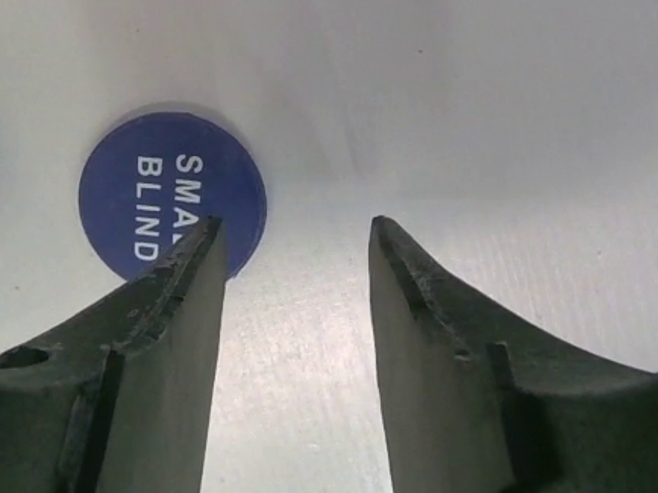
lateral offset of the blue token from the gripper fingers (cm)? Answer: left 3.1
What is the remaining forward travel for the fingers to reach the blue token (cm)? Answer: 1.7
